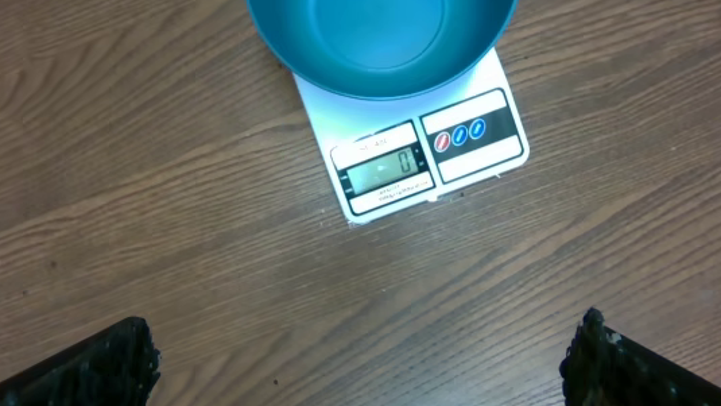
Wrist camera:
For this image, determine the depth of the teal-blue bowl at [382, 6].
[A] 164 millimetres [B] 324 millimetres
B
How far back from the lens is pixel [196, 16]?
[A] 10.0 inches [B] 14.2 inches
B
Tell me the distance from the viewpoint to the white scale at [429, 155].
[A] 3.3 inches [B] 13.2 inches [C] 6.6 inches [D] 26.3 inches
B
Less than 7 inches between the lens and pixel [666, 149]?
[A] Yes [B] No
B
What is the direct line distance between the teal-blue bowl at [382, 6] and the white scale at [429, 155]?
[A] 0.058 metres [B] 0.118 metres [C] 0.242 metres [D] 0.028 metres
B
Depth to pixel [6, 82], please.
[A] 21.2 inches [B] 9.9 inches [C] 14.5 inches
C
